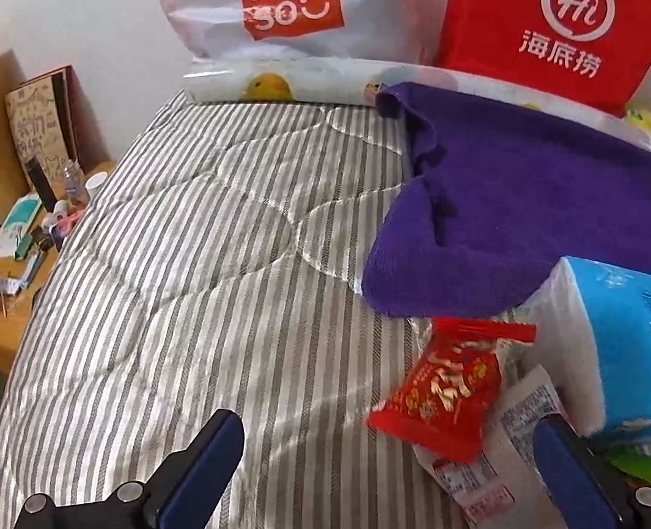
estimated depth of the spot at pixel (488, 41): 315 mm.
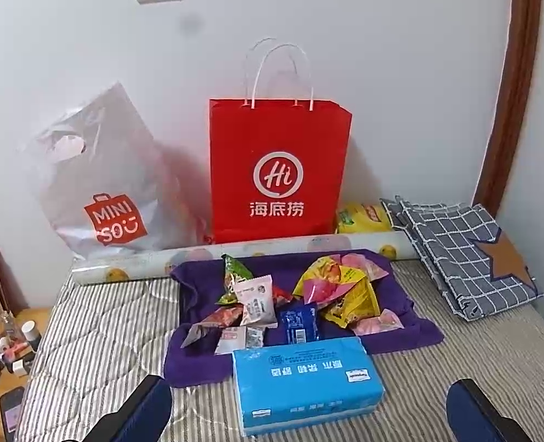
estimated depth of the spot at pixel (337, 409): 315 mm.
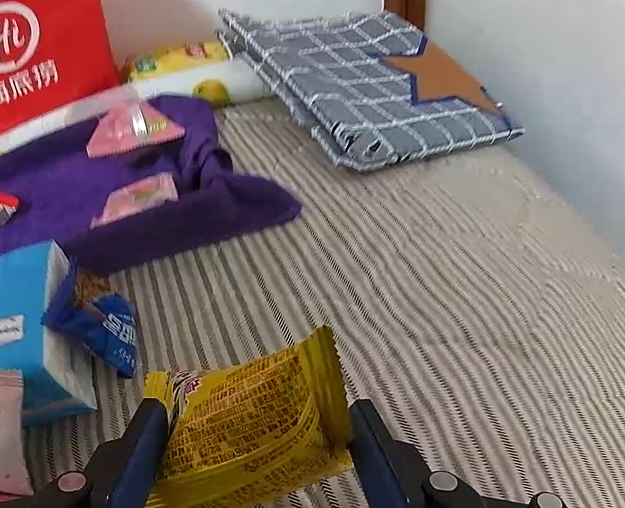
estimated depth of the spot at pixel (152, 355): 191 mm.
